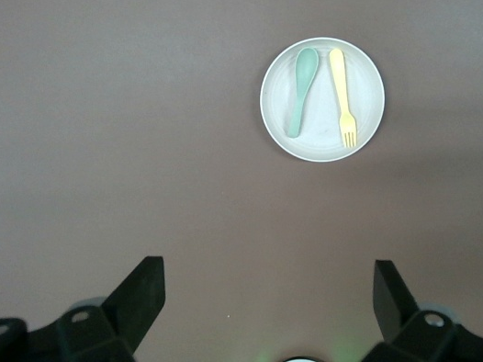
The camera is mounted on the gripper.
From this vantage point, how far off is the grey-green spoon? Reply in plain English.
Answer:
57.0cm from the camera.
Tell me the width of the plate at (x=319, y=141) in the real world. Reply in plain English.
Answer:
About 20.1cm, judging by the image.
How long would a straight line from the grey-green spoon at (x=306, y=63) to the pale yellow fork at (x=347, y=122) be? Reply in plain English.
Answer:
I get 11.7cm.
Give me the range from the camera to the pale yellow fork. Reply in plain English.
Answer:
I'd estimate 59.0cm.
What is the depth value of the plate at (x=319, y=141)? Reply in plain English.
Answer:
Approximately 60.3cm.
